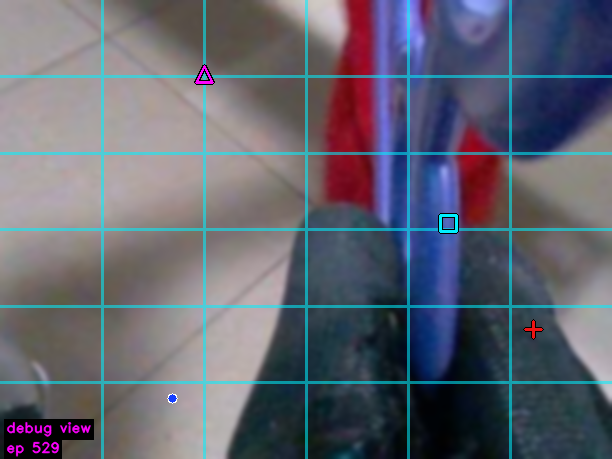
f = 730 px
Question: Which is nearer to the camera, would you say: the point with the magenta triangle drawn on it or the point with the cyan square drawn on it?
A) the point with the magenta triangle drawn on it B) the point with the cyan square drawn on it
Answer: B)

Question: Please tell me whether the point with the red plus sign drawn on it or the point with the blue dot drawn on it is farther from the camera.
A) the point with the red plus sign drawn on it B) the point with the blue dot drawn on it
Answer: B)

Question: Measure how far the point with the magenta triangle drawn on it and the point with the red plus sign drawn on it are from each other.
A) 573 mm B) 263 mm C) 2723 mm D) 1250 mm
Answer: D)

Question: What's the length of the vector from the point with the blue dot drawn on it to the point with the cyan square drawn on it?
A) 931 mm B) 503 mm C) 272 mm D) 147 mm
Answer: A)

